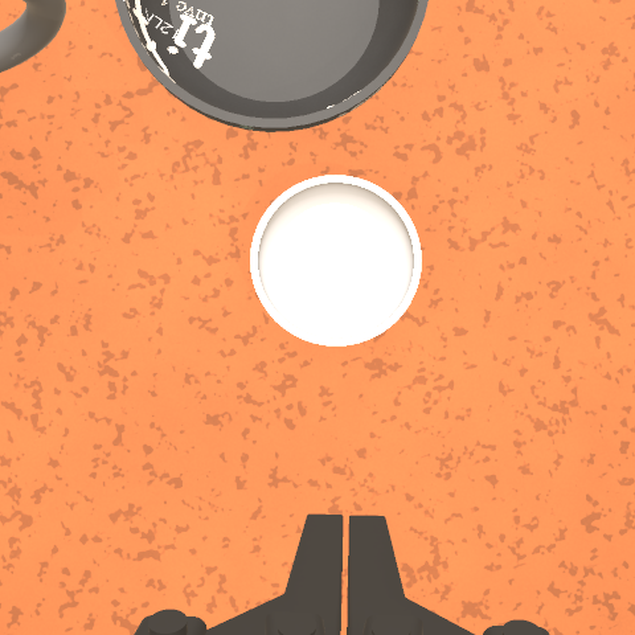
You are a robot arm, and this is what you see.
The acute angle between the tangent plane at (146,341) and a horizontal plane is 0°.
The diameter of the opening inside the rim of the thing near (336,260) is 4.6 cm.
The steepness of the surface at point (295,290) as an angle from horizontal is 0°.
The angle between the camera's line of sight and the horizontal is 88°.
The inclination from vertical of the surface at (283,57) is 90°.
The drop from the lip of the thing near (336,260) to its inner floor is 0.7 cm.
